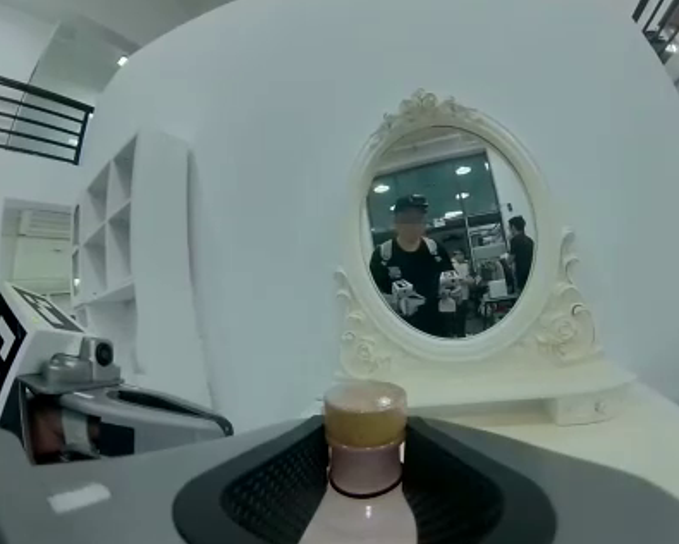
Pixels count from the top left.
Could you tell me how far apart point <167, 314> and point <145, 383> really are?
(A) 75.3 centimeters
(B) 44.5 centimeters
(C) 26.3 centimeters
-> C
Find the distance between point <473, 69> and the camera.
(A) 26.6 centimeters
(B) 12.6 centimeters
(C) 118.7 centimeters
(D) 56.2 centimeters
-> D
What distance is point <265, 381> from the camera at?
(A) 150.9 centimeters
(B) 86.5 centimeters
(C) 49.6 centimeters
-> B
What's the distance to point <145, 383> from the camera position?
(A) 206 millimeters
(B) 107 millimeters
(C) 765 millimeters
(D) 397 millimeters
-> C
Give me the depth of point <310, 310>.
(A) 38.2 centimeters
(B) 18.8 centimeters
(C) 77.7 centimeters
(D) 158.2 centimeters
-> C
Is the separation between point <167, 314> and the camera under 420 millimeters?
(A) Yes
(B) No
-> B
